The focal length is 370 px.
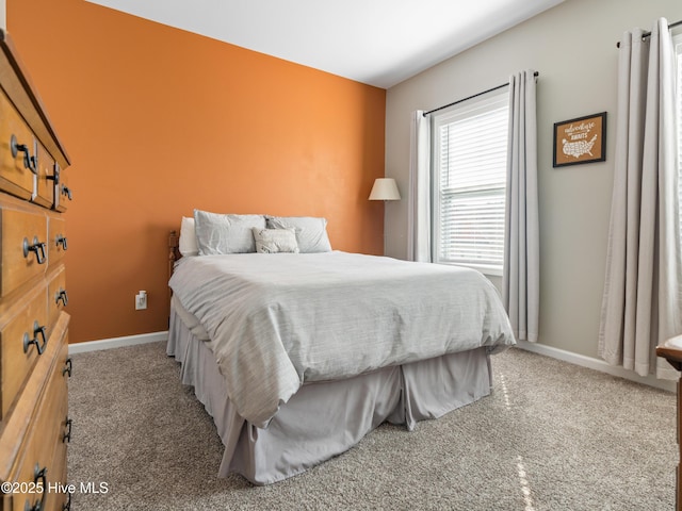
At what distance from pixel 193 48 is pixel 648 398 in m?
4.11

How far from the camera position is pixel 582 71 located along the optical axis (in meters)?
2.60

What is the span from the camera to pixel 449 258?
12.1ft

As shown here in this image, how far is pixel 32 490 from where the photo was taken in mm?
534

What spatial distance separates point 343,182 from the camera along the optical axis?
414 cm

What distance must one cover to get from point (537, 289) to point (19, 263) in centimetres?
299

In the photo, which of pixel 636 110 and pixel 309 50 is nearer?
pixel 636 110

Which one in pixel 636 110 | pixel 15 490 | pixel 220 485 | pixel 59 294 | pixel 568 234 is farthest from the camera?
pixel 568 234

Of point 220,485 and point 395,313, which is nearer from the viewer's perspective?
point 220,485

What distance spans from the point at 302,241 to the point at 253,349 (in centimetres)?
201

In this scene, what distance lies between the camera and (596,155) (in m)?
2.52

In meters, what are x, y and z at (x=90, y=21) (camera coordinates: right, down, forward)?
(-1.88, -1.75, 2.77)

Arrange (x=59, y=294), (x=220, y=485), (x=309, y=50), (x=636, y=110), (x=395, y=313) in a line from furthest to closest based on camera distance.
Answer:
(x=309, y=50) → (x=636, y=110) → (x=395, y=313) → (x=220, y=485) → (x=59, y=294)

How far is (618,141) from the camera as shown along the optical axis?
91.4 inches

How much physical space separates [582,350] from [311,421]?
2158mm

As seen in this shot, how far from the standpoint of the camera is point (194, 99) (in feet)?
10.5

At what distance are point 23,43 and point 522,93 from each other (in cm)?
361

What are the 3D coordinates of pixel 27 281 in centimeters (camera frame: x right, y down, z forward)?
(-51, 4, 60)

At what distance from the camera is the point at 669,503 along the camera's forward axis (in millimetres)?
1243

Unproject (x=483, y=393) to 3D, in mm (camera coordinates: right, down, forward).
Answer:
(783, 760, 2035)

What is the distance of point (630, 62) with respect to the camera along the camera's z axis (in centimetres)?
227

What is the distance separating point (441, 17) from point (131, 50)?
2.48m
